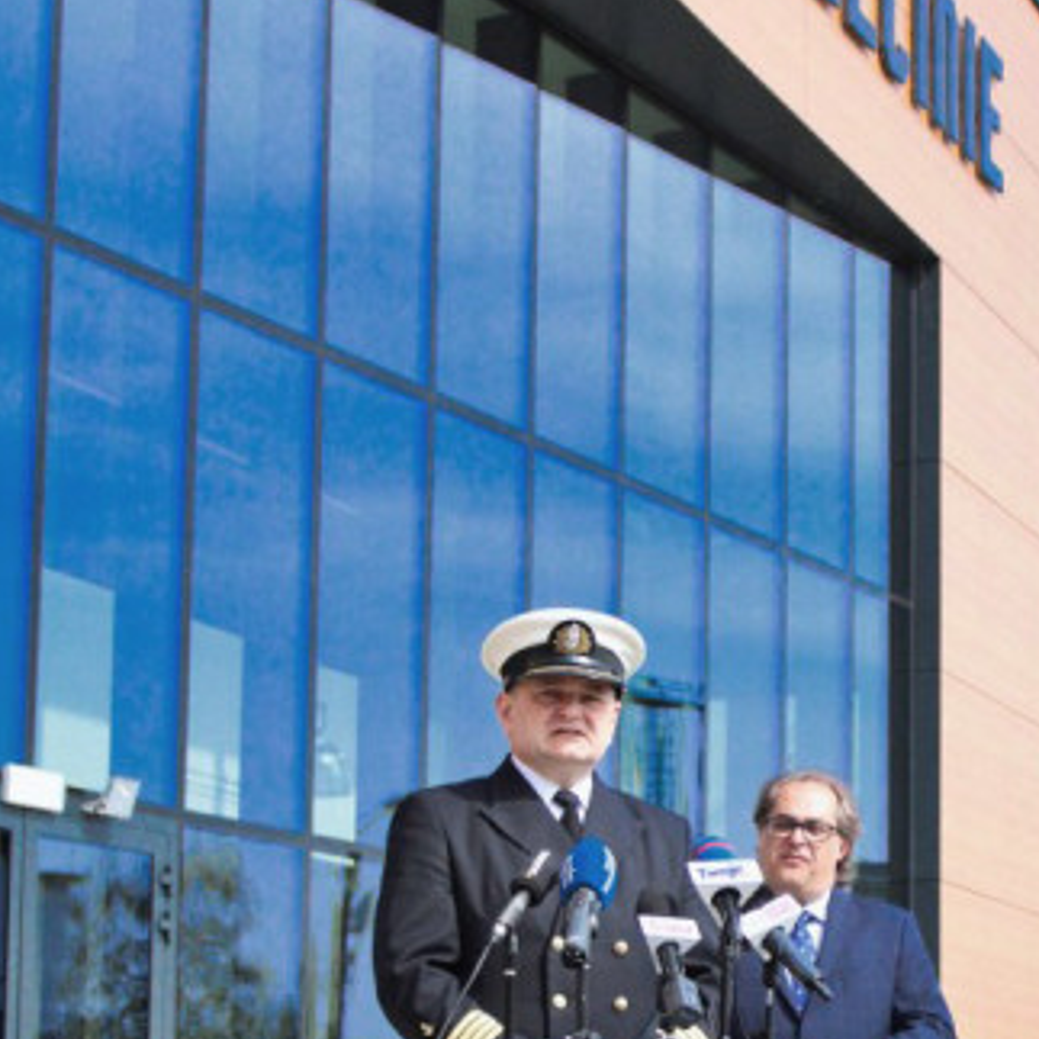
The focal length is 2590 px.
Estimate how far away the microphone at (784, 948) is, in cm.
472.7
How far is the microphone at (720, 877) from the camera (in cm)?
519.1
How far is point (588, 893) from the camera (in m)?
4.215
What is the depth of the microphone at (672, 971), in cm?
451.6
